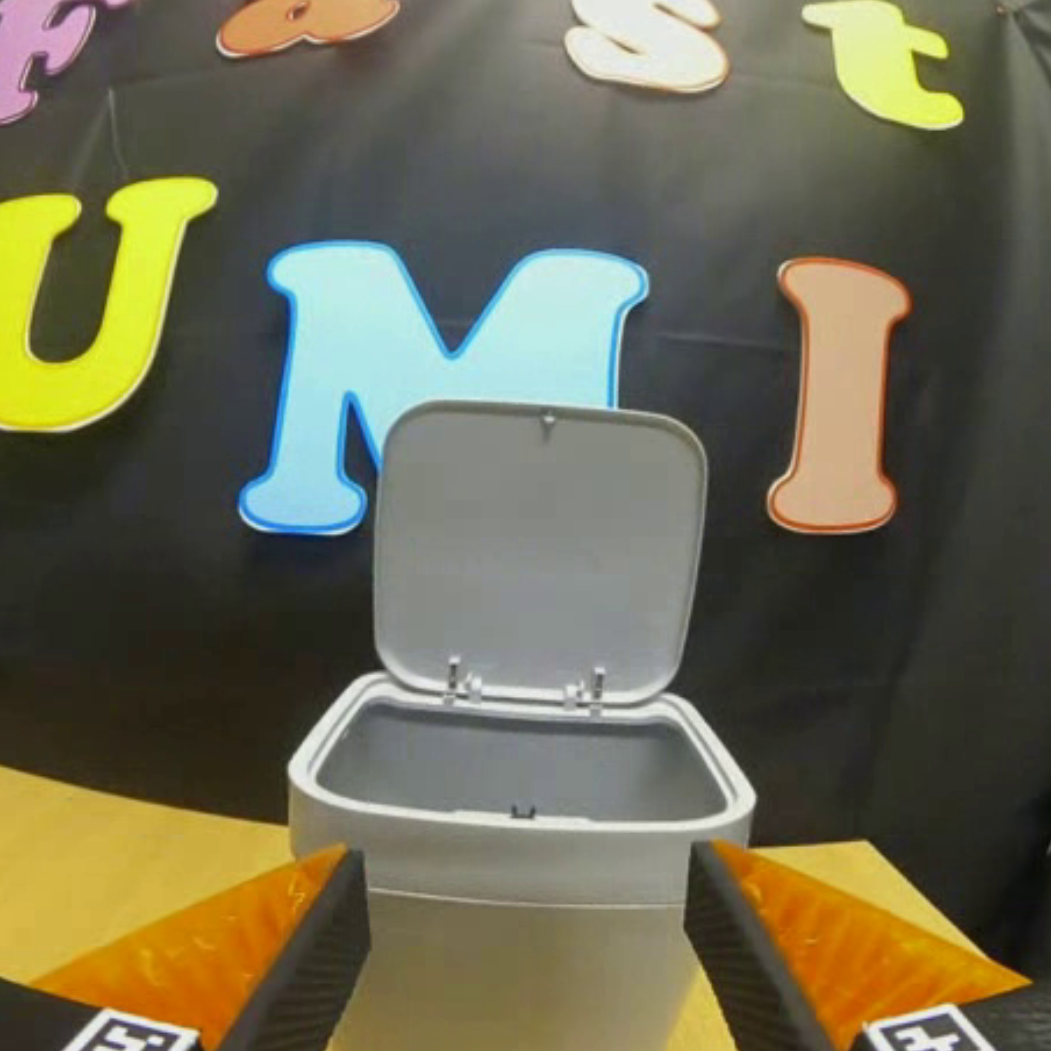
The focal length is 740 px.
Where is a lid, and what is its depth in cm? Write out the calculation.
Pixel: (533, 498)
Opposite edges: (375, 540), (695, 563)
Size in pixels = sqrt((695 - 375)^2 + (563 - 540)^2) = 321 px
Actual size ≈ 18.9 cm
Distance from the camera = focal length * actual size / size in pixels = 740 * 18.9 / 321 = 43.6 cm
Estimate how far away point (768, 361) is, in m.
0.638
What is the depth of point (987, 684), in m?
0.673
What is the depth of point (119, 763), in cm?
66.0
